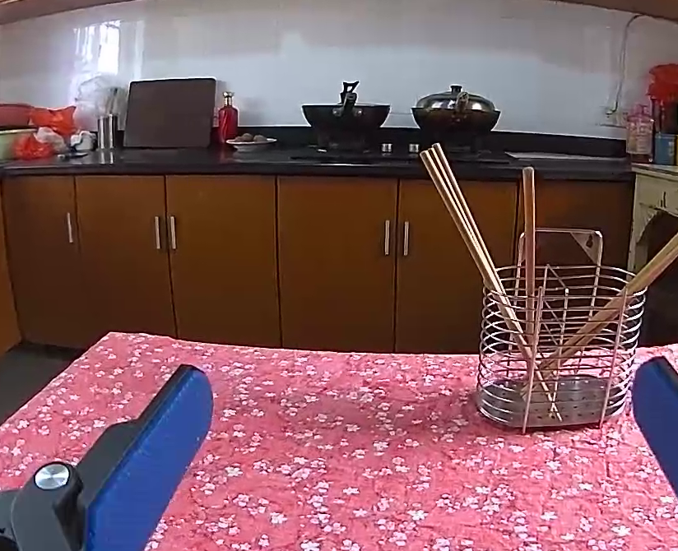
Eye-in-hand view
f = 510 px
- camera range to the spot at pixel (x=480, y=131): 165cm.
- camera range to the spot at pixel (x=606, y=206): 144cm.
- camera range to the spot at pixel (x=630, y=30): 175cm.
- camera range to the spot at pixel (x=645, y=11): 167cm.
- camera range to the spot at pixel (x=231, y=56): 195cm.
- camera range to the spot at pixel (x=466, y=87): 190cm.
